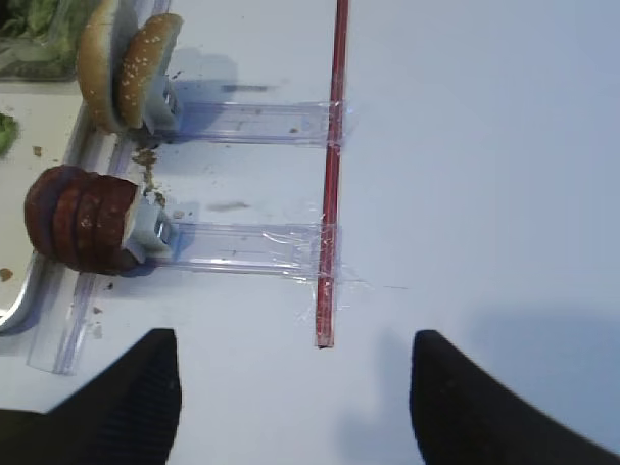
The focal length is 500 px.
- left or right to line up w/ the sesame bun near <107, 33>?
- Left.
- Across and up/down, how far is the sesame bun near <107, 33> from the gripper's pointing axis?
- You'd move 11.4 cm left and 7.3 cm up.
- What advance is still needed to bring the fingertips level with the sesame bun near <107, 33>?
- 23.5 cm or so.
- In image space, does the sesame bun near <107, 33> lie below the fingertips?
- No.
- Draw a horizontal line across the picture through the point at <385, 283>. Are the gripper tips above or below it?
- The gripper tips appear below the point at <385, 283> in the picture.
